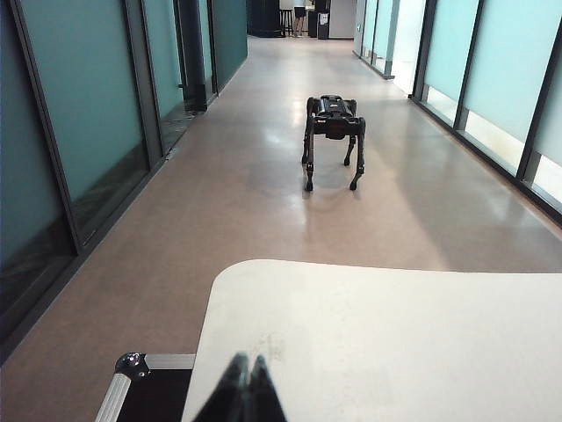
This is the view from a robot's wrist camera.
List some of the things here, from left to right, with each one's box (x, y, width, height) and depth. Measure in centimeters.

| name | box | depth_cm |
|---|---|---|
| black stool | [279, 9, 14, 28] | 764.9 |
| black quadruped robot | [301, 95, 64, 96] | 223.9 |

